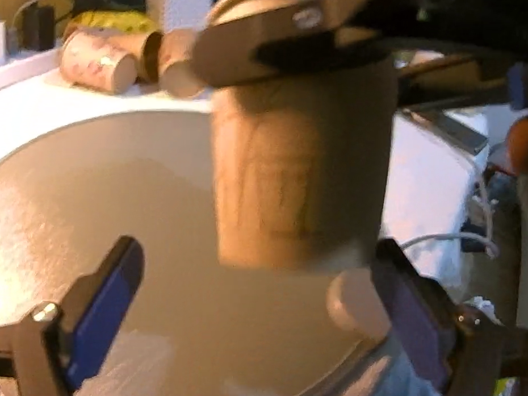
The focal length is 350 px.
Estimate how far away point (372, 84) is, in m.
0.090
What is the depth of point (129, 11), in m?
0.590
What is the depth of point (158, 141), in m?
0.305
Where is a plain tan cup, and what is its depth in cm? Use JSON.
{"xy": [301, 150], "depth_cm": 9.0}
